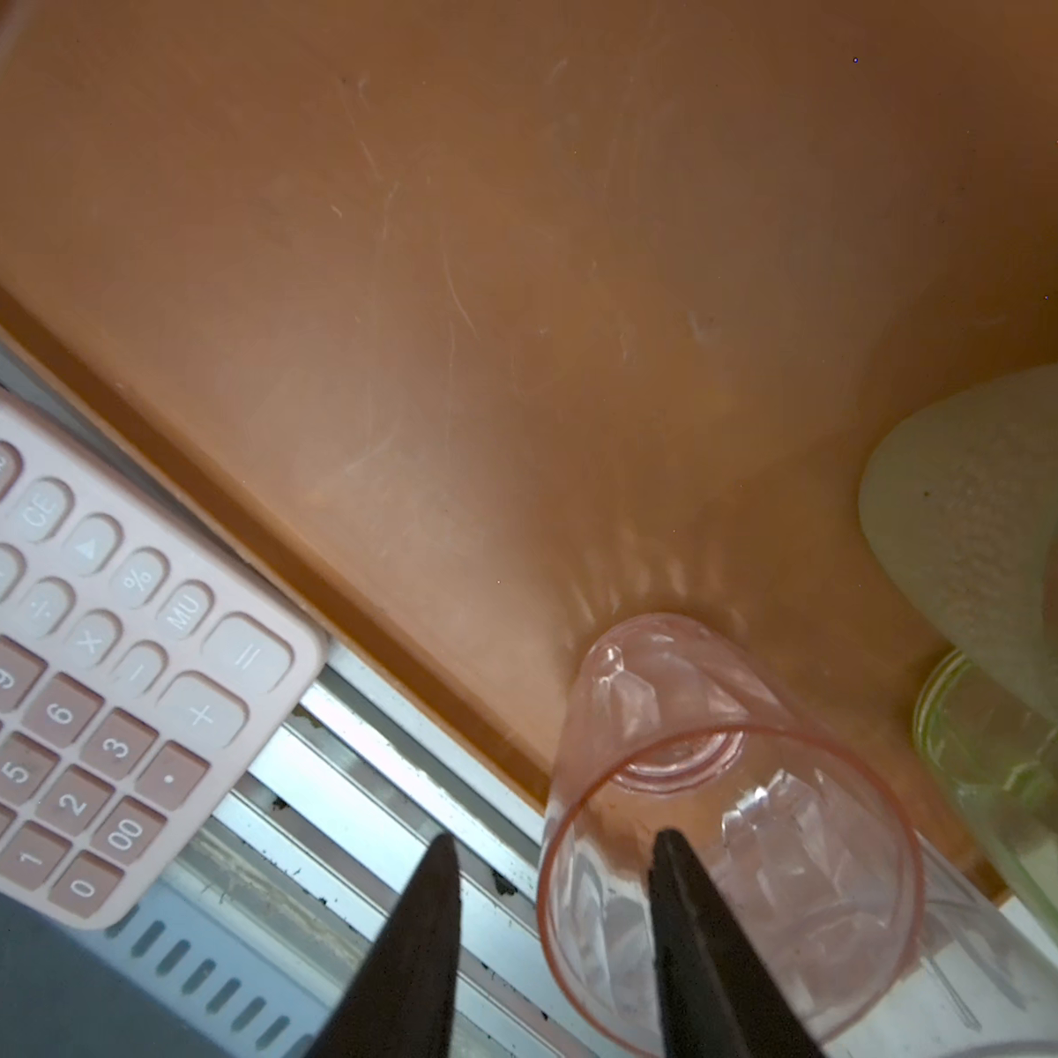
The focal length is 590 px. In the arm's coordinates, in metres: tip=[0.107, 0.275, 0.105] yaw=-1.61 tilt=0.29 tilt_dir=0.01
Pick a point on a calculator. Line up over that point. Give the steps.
Calculator: at (9, 622)
Going straight down, the gripper lands at: (544, 643)
Gap right in the picture ≈ -0.147 m
Gap up in the picture ≈ 0.013 m
Picture right, in the arm's axes = (cos(yaw), sin(yaw)) = (cos(-1.61), sin(-1.61)) = (-0.039, -0.999)
Picture up, in the arm's axes = (-sin(yaw), cos(yaw)) = (0.999, -0.039)
Move = gap right · picture right + gap up · picture up = -0.147 · (-0.039, -0.999) + 0.013 · (0.999, -0.039) = (0.019, 0.146) m
Target = tip + move = (0.107, 0.275) + (0.019, 0.146) = (0.126, 0.421) m
Distance to move = √(0.019² + 0.146²) = 0.147 m
Lined up before the move (within 0.02 m)? 0.147 ≥ 0.02, so no
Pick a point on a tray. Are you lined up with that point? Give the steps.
Tray: at (376, 274)
Going straight down, the gripper lands at: (544, 643)
Gap right in the picture ≈ -0.047 m
Gap up in the picture ≈ 0.101 m
Picture right, in the arm's axes = (cos(yaw), sin(yaw)) = (cos(-1.61), sin(-1.61)) = (-0.039, -0.999)
Picture up, in the arm's axes = (-sin(yaw), cos(yaw)) = (0.999, -0.039)
Move = gap right · picture right + gap up · picture up = -0.047 · (-0.039, -0.999) + 0.101 · (0.999, -0.039) = (0.103, 0.043) m
Target = tip + move = (0.107, 0.275) + (0.103, 0.043) = (0.210, 0.318) m
Distance to move = √(0.103² + 0.043²) = 0.112 m
Lined up (within 0.02 m)? 0.112 ≥ 0.02, so no
